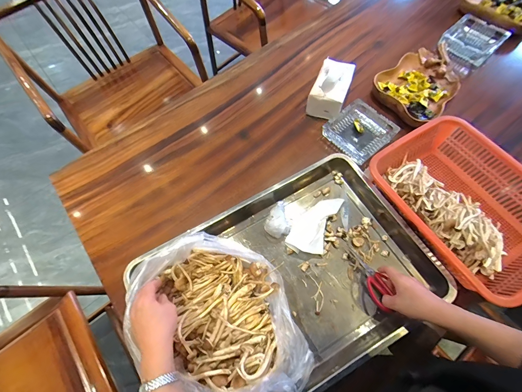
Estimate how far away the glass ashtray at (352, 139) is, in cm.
71.9
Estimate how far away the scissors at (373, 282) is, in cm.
55.0
